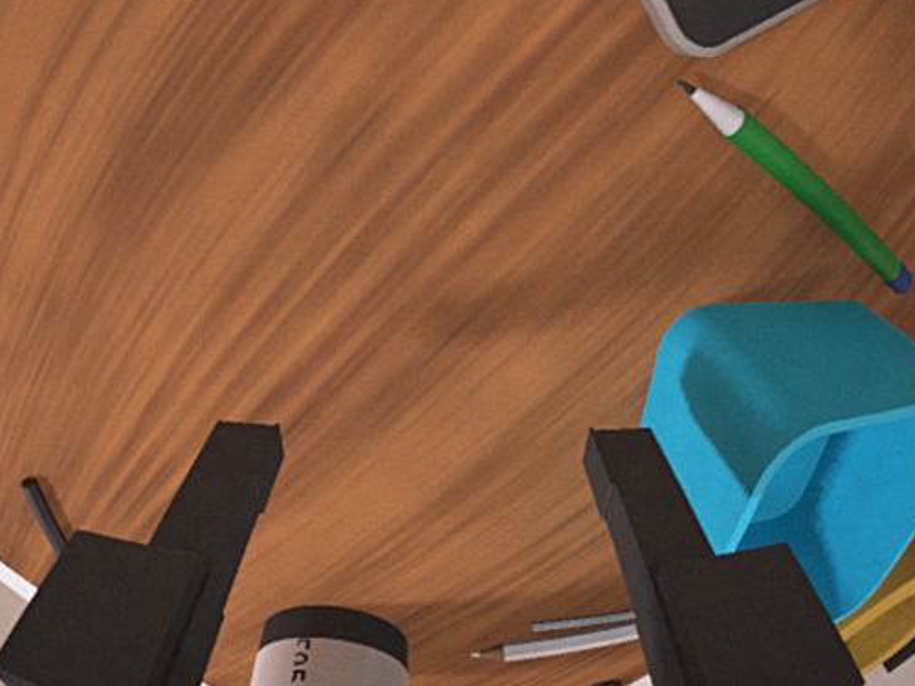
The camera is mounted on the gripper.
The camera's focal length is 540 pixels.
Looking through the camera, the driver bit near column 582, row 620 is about 0.176 metres away.
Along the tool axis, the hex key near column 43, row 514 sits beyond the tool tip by 0.021 metres.
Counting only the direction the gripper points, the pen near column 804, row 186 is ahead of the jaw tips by 0.024 metres.
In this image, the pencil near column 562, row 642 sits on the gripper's right.
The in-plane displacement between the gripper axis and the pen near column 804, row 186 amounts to 0.088 metres right and 0.051 metres up.
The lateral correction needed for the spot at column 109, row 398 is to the left.
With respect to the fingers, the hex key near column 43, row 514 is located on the left.
